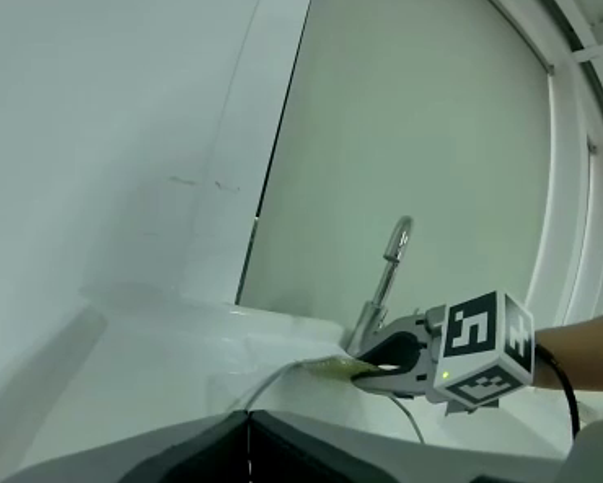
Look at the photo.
So how far away from us is pixel (259,108) in this picture?
(a) 7.8 inches (b) 16.0 inches
-> (b) 16.0 inches
Relative to the camera, is pixel (286,69) nearer than pixel (374,204)?
(a) No (b) Yes
-> (b) Yes
How far from the camera would you say the faucet near (387,284) is?
(a) 6.5 inches (b) 10.8 inches (c) 4.0 inches (d) 17.8 inches
-> (d) 17.8 inches
I need to know which is nearer the camera, pixel (48,374) or pixel (414,98).
(a) pixel (48,374) (b) pixel (414,98)
-> (a) pixel (48,374)
Is pixel (38,452) nearer the camera than pixel (308,168), or is it the reverse?
(a) pixel (308,168) (b) pixel (38,452)
-> (b) pixel (38,452)
